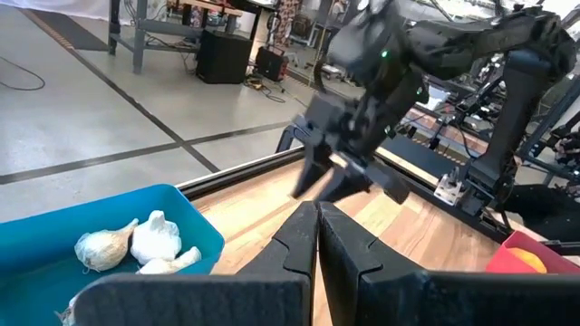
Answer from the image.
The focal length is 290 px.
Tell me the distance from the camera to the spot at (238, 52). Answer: 3.71 m.
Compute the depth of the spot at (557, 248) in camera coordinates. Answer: 0.59 m.
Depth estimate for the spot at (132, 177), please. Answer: 1.76 m.
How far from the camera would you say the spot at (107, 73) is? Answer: 2.92 m.
